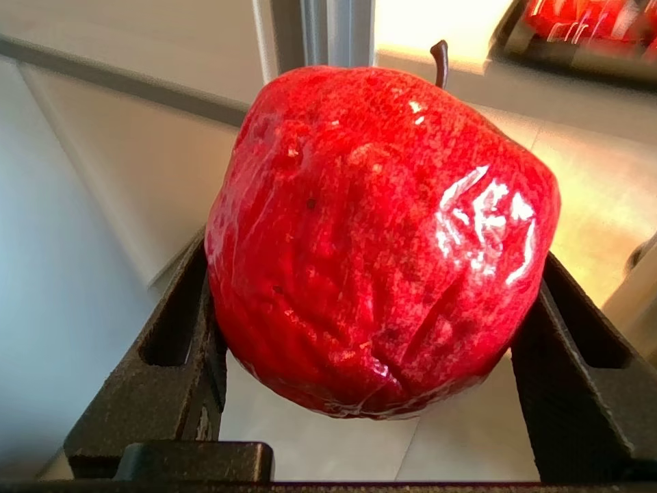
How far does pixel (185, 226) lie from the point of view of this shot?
About 1.033 m.
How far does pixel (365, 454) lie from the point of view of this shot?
About 0.951 m.
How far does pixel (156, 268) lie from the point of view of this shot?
About 1.015 m.
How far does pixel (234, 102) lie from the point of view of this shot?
About 0.370 m.
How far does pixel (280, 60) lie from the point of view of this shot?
About 0.321 m.
